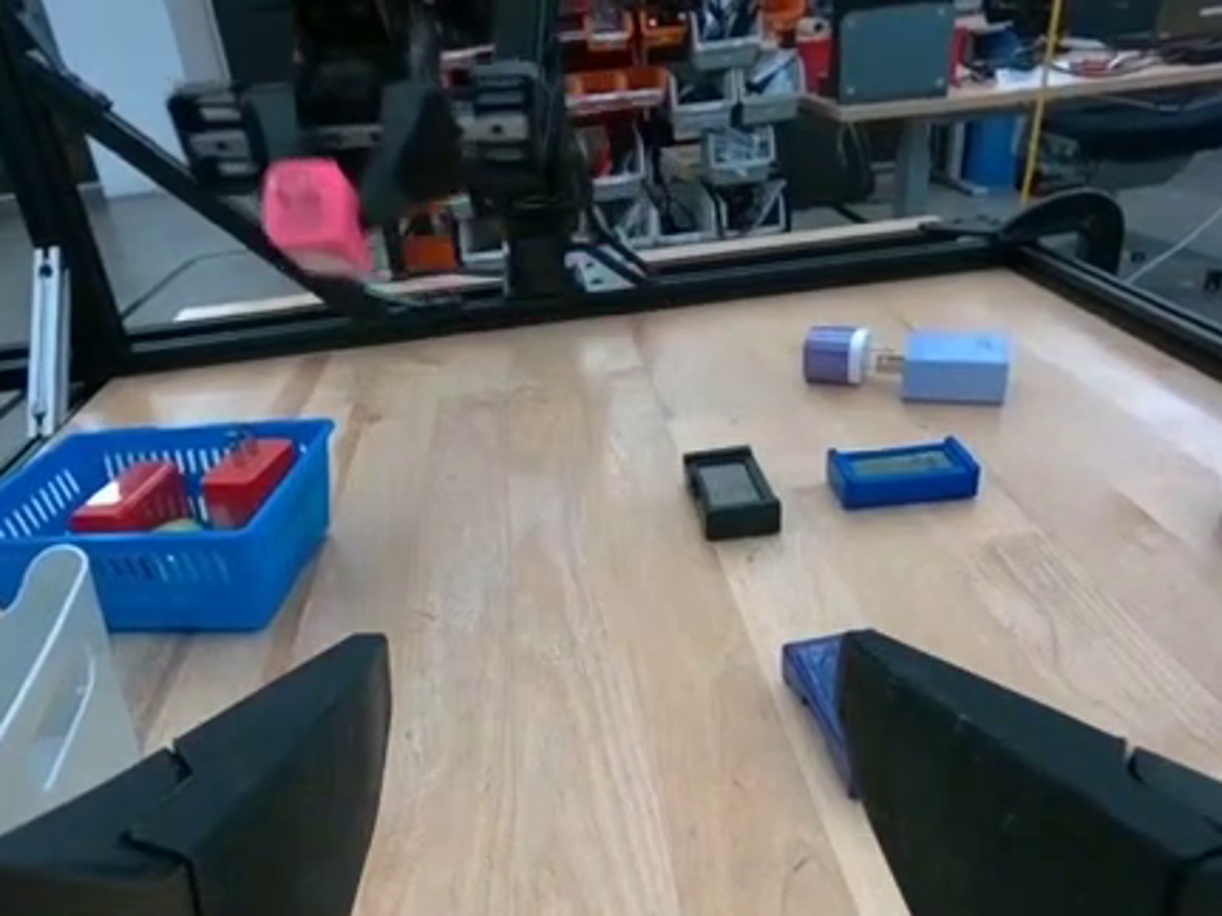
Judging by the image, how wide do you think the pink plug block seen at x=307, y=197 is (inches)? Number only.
1.5

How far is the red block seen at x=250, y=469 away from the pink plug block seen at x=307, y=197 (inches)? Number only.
4.7

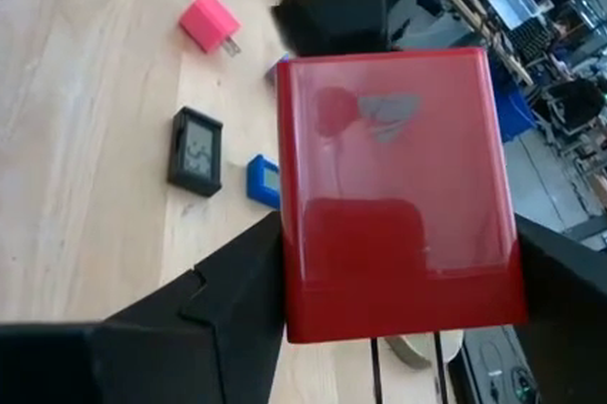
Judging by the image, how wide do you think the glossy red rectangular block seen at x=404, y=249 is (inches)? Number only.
1.7

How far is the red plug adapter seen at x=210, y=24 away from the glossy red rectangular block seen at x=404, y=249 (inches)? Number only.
14.4

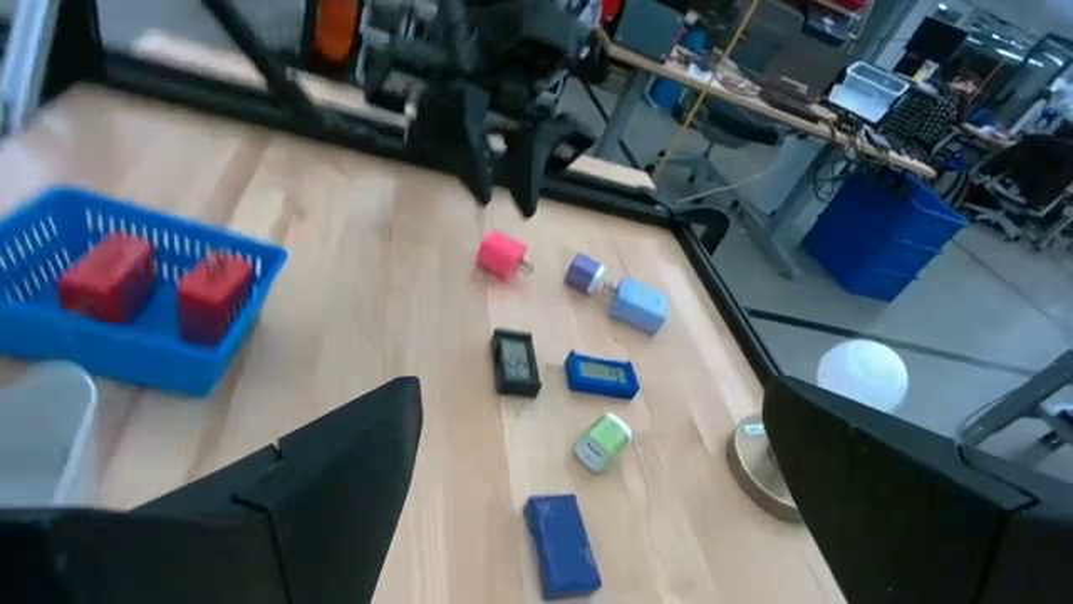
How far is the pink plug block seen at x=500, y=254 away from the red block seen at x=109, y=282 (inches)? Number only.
12.2

